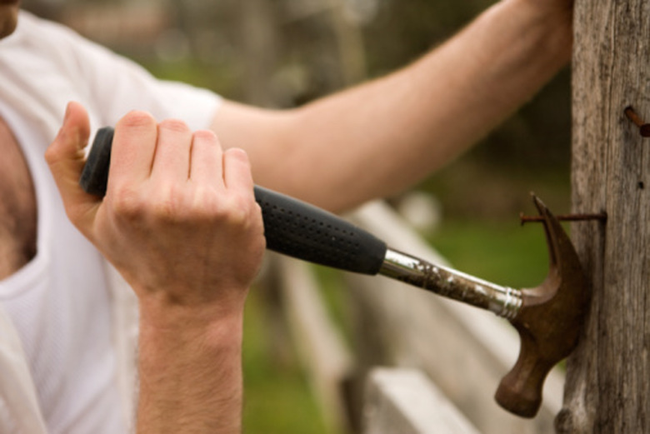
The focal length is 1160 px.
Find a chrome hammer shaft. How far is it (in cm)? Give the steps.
Position in the image: (452, 283)
Opposite edges: (384, 260), (519, 306)
Span in the image = √((519 - 384)² + (306 - 260)²) = 143 px
Real span ≈ 8.7 cm
Depth = focal length × real span / span in the image = 1160 × 8.7 / 143 = 70.6 cm
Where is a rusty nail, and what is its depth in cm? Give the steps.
Position in the image: (565, 217)
Opposite edges: (519, 218), (607, 217)
Span in the image = √((607 - 519)² + (218 - 217)²) = 88 px
Real span ≈ 5.2 cm
Depth = focal length × real span / span in the image = 1160 × 5.2 / 88 = 68.5 cm
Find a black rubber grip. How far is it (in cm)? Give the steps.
Position in the image: (279, 221)
Opposite edges: (89, 157), (382, 256)
Span in the image = √((382 - 89)² + (256 - 157)²) = 309 px
Real span ≈ 18.7 cm
Depth = focal length × real span / span in the image = 1160 × 18.7 / 309 = 70.2 cm
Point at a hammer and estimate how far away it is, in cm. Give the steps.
Position in the image: (371, 256)
Opposite edges: (92, 152), (579, 331)
Span in the image = √((579 - 92)² + (331 - 152)²) = 519 px
Real span ≈ 31.5 cm
Depth = focal length × real span / span in the image = 1160 × 31.5 / 519 = 70.4 cm
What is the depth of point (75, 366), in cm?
91.2
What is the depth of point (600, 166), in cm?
68.3
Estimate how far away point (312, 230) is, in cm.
70.4
